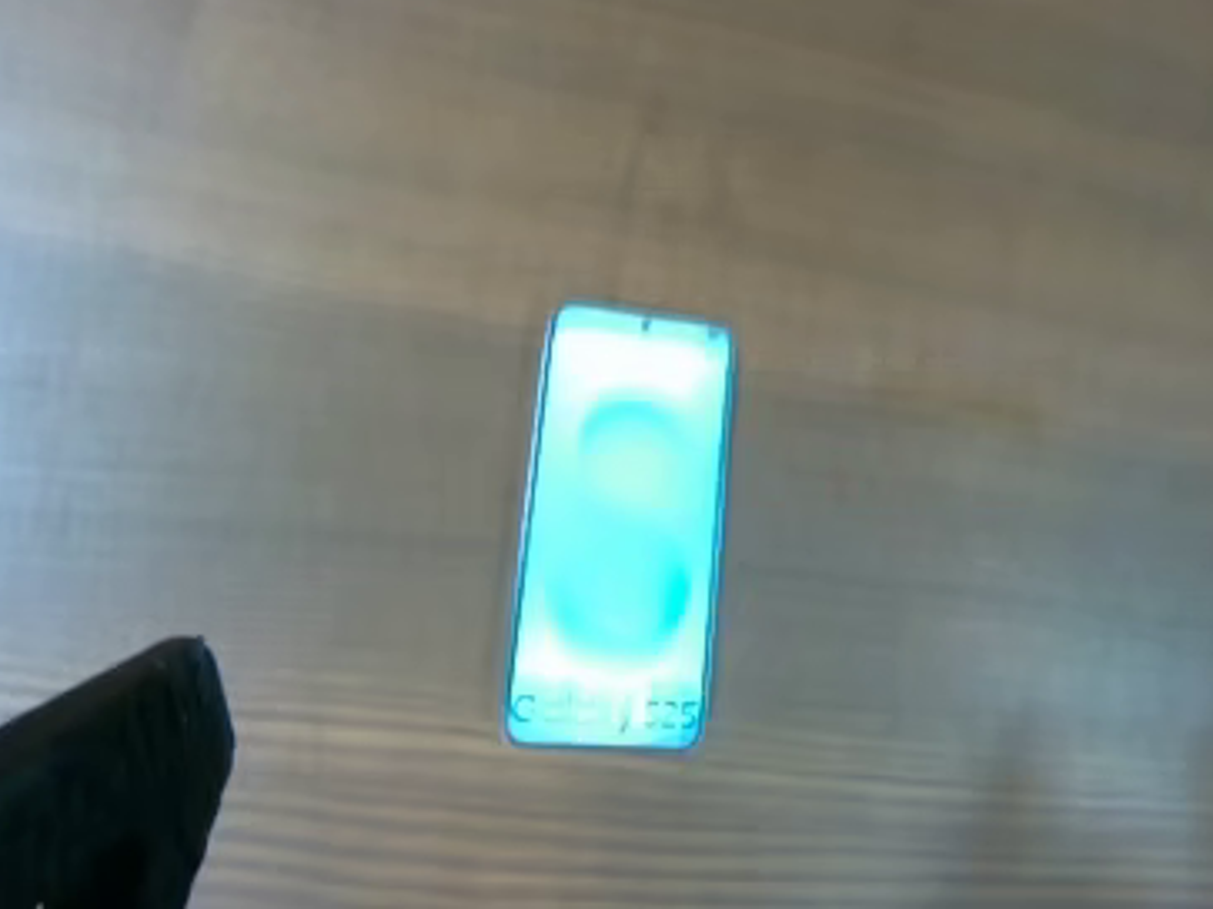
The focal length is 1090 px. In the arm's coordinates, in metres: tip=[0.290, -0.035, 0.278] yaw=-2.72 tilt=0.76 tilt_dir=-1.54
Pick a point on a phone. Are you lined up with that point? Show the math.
Phone: at (629, 462)
Spot straight below the gripper: (456, 602)
Error right in the picture: about 0.057 m
Error up in the picture: about 0.049 m
Picture right, in the arm's axes = (cos(yaw), sin(yaw)) = (cos(-2.72), sin(-2.72)) = (-0.912, -0.409)
Picture up, in the arm's axes = (-sin(yaw), cos(yaw)) = (0.409, -0.912)
Move = error right * picture right + error up * picture up = 0.057 * (-0.912, -0.409) + 0.049 * (0.409, -0.912) = (-0.032, -0.068) m
Goal = tip + move = (0.290, -0.035) + (-0.032, -0.068) = (0.258, -0.103) m
Length of the move = sqrt((-0.032)^2 + (-0.068)^2) = 0.075 m
Lined up (within 0.02 m)? 0.075 >= 0.02, so no
